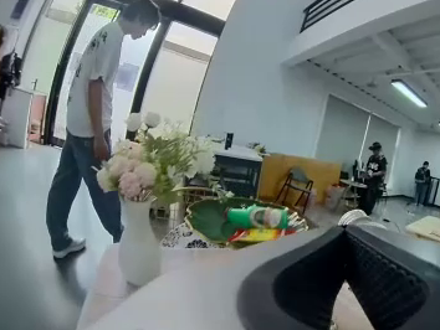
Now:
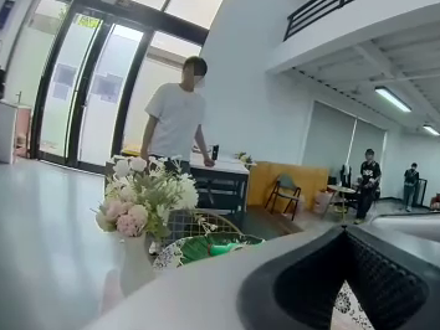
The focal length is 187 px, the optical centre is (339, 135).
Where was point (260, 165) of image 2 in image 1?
[273, 156]
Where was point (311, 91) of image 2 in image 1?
[326, 84]
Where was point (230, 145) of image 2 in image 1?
[244, 137]
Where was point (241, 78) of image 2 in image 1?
[257, 70]
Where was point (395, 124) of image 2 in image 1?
[409, 121]
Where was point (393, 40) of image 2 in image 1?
[410, 31]
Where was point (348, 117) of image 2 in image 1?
[362, 112]
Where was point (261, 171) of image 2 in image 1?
[274, 163]
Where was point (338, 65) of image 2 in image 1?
[354, 58]
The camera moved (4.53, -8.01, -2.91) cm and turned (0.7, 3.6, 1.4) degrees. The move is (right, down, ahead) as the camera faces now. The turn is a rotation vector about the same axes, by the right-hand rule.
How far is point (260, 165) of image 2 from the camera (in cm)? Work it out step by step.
Same point in image 1: (273, 156)
Lens distortion: small
Corrected for the turn = (273, 156) rotated by (-0.7, -3.6, -1.4) degrees = (260, 161)
Disparity in y = 161 - 165 = -4 px, too small to triangulate
Estimated depth: about 325.0 cm
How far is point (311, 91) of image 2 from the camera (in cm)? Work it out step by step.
Same point in image 1: (326, 84)
Lens distortion: small
Corrected for the turn = (326, 84) rotated by (-0.7, -3.6, -1.4) degrees = (313, 87)
Disparity in y = 87 - 91 = -4 px, too small to triangulate
Estimated depth: about 404.7 cm
